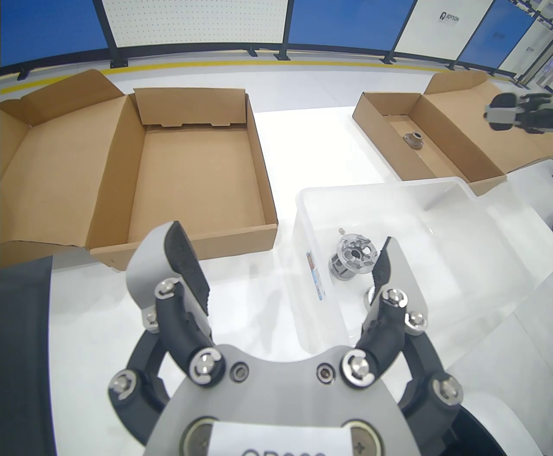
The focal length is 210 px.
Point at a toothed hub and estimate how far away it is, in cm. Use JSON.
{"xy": [353, 257], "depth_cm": 27.5}
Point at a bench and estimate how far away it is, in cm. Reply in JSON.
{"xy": [303, 141], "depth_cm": 45.1}
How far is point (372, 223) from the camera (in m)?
0.369
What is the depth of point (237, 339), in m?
0.259
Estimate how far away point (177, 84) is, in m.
1.238
